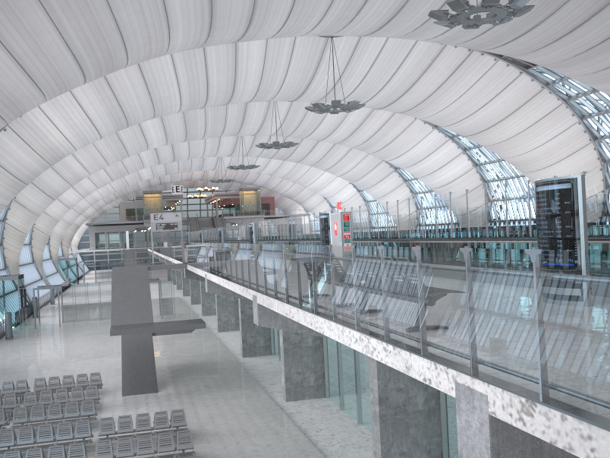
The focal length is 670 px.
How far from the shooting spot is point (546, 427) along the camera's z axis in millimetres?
4588

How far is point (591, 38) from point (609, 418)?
36272 mm

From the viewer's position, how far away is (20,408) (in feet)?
73.5

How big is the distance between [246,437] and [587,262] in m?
18.1

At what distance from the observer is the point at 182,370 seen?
3192 centimetres

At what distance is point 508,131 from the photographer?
2150 inches

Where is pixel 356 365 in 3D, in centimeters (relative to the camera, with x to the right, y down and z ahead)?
(169, 446, 2196)

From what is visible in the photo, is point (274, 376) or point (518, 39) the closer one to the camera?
point (274, 376)

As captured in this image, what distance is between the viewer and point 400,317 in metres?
6.97

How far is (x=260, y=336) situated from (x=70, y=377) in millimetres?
10608

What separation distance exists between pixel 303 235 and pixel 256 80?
56.3 ft

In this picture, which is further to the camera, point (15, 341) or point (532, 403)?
point (15, 341)

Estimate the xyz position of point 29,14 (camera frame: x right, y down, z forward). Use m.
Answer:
(-10.47, -8.15, 25.49)

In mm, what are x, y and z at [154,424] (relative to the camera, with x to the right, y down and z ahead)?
(-4639, 6029, 20709)

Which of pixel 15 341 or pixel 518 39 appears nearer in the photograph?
pixel 518 39

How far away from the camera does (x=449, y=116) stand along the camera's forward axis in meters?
55.0

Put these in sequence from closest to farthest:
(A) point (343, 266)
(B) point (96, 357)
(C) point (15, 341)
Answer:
(A) point (343, 266), (B) point (96, 357), (C) point (15, 341)

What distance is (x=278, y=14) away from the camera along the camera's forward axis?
104 feet

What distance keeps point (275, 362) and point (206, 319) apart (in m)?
19.9

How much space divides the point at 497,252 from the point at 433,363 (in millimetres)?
1631

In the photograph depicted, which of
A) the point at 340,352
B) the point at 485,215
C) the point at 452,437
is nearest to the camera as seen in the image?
the point at 452,437

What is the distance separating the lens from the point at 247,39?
35.5 metres

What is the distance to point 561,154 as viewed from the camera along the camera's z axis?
5492 cm
